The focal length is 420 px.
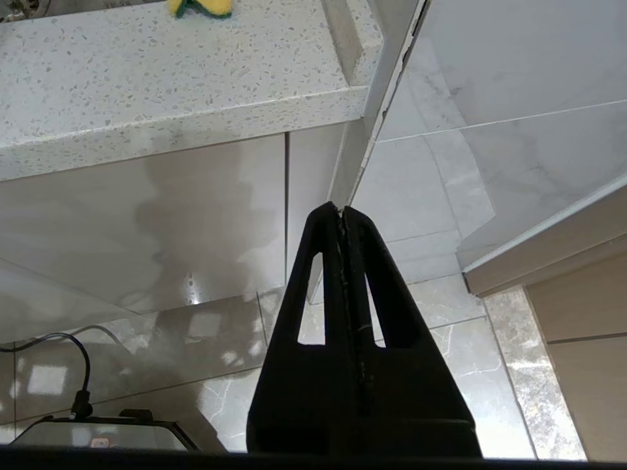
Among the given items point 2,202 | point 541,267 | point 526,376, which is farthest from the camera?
point 526,376

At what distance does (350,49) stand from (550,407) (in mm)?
1177

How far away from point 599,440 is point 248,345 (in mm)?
930

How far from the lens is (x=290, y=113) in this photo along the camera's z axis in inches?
11.48

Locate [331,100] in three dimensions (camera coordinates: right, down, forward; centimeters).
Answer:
(1.2, -9.3, 29.0)

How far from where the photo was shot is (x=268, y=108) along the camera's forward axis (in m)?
0.283

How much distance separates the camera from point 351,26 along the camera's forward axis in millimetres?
255

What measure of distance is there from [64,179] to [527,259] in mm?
858

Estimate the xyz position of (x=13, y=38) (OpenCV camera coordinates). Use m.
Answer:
(-0.208, -0.136, 0.282)

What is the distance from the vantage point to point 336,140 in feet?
1.207

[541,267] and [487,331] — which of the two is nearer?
[541,267]

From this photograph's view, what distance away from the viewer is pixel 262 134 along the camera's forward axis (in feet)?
1.004

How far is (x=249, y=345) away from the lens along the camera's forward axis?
101.8 cm

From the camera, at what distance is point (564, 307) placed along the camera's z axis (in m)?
1.043

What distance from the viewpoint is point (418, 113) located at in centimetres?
32.2

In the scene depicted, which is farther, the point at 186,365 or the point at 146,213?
the point at 186,365

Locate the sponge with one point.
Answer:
(200,6)

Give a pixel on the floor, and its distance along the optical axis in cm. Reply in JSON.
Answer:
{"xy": [435, 307], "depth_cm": 112.1}

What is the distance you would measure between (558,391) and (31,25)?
51.62 inches
